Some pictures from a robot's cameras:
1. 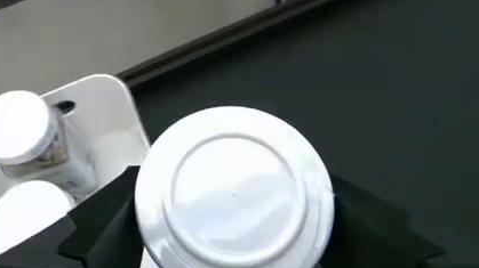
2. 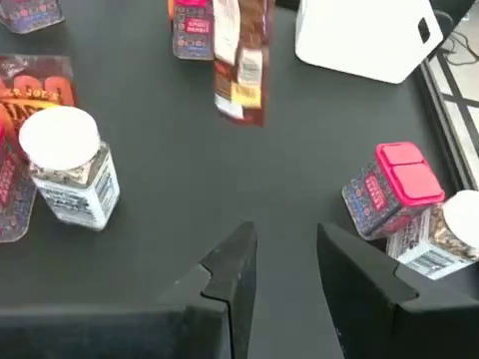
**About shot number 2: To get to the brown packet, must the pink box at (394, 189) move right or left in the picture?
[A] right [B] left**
[B]

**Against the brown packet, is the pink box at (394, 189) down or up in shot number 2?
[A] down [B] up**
[A]

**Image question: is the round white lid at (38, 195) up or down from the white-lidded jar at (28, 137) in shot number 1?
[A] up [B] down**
[B]

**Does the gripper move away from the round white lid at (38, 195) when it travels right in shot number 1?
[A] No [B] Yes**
[B]

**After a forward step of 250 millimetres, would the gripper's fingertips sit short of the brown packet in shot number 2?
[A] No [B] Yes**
[A]

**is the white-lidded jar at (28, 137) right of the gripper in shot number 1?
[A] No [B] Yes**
[A]

